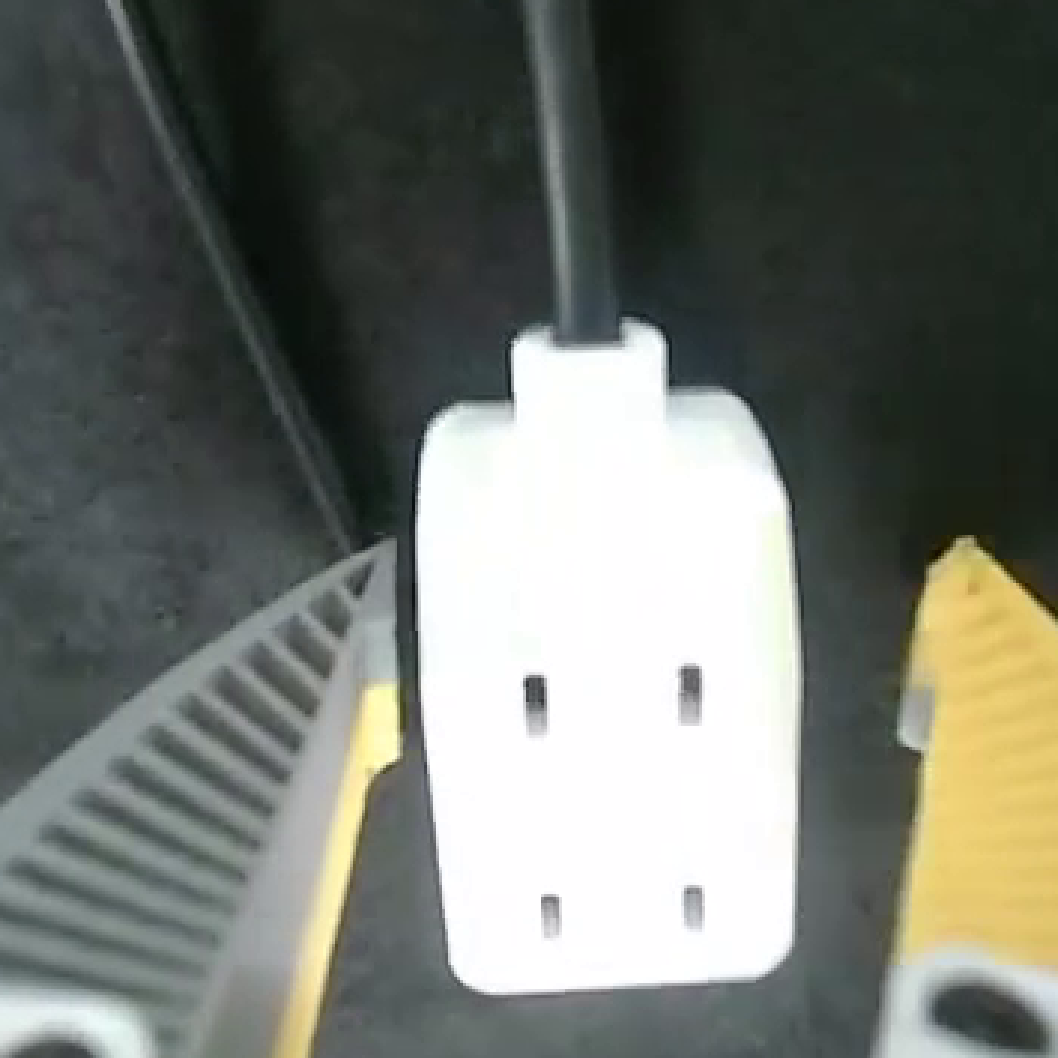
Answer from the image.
Edge to edge, the white plug at (608,557) spans 2.9 centimetres.
